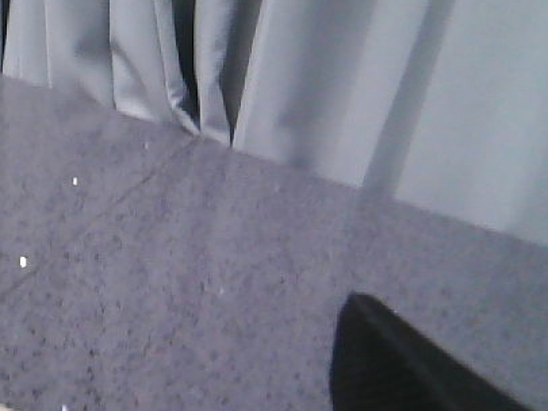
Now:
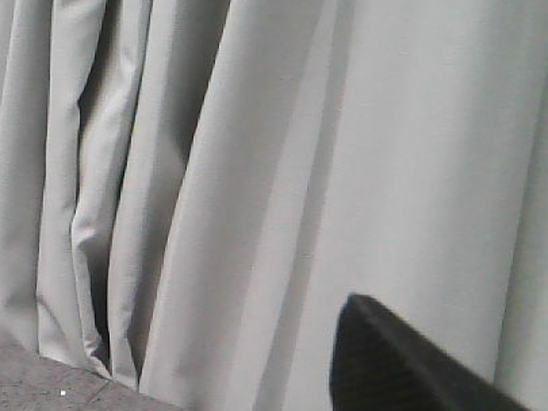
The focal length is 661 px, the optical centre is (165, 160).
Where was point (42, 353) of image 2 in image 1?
[119, 107]
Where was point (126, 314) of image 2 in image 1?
[218, 54]
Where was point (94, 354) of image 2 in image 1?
[179, 105]
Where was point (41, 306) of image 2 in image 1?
[116, 54]
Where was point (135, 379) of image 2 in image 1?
[228, 133]
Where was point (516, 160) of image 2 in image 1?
out of view
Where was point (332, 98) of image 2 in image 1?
out of view
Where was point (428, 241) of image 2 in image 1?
out of view
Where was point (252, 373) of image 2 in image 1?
[371, 124]
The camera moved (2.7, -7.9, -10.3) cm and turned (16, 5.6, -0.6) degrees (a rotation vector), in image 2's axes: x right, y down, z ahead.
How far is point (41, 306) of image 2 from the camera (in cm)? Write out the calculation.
Same point in image 1: (116, 54)
Lens distortion: small
Corrected for the turn = (116, 54) rotated by (-16, -5.6, 0.6) degrees = (51, 239)
Parallax in y = 239 - 306 = -67 px
Pixels from centre = 239 - 160 = 79 px
Depth = (focal length * move down - pixels from centre * move ahead) / parallax = (661 * (-7.9) - 79 * (-10.3)) / (-67) = (-5221.9 - (-813.7)) / (-67) = -4408.2 / (-67) = 65.8 cm
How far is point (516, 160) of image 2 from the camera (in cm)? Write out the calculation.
Same point in image 1: out of view, so can't triangulate
Depth by eye ~ 50.8 cm
